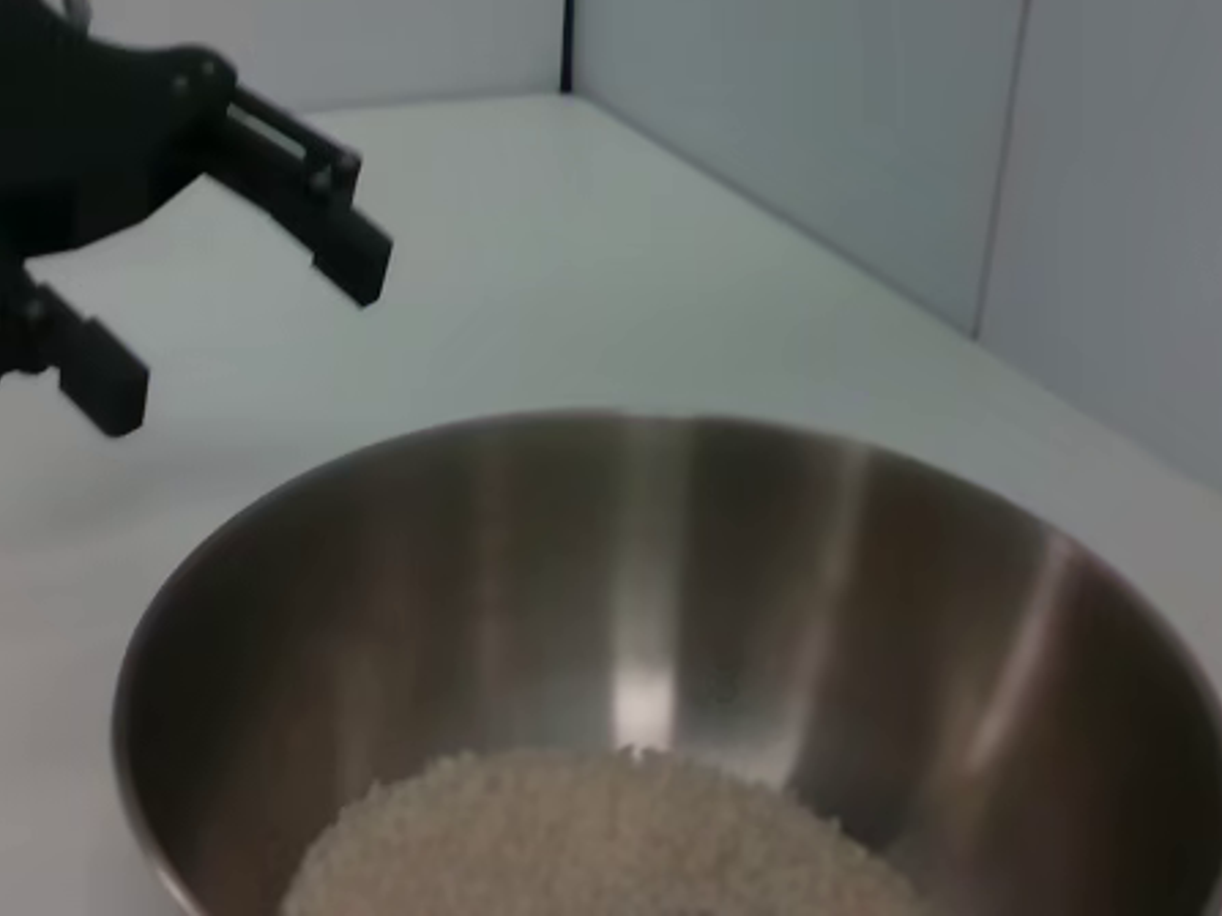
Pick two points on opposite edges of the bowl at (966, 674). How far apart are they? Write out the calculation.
Physical size ≈ 21.8 cm
Opposite edges: (124, 663), (1196, 663)
Apparent size = 1196 − 124 = 1072 px
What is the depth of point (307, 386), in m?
0.629
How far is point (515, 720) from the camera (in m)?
0.426
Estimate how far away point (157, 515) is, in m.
0.542
